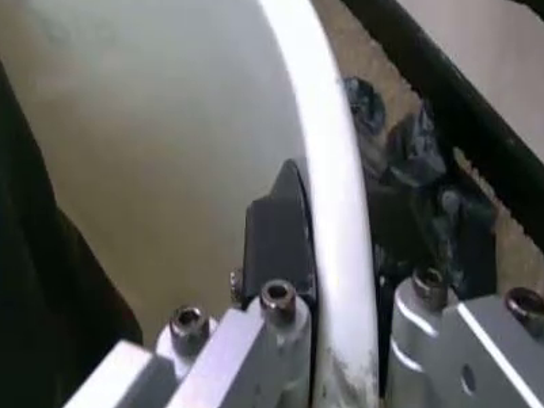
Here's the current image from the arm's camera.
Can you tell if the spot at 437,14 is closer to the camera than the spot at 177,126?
Nope.
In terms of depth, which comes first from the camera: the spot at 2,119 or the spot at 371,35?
The spot at 2,119.
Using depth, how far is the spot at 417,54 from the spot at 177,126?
10.8 inches.
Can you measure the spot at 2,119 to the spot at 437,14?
12.1 inches.
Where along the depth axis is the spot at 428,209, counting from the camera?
14.0 inches.
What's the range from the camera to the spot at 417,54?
15.0 inches.
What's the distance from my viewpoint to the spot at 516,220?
13.4 inches.
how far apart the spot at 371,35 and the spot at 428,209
6.0 inches.
